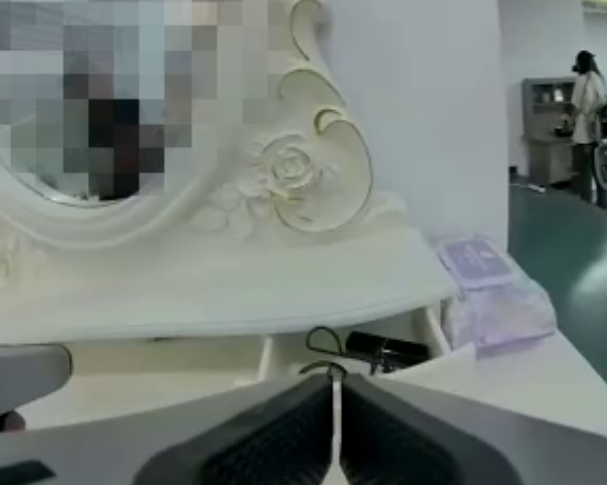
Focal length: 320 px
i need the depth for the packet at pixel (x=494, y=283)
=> 26.4 centimeters
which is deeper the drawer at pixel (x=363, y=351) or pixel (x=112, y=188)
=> Pixel (x=112, y=188)
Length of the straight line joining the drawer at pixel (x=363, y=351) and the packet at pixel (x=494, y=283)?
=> 13.8 centimeters
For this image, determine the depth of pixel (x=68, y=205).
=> 38.5 centimeters
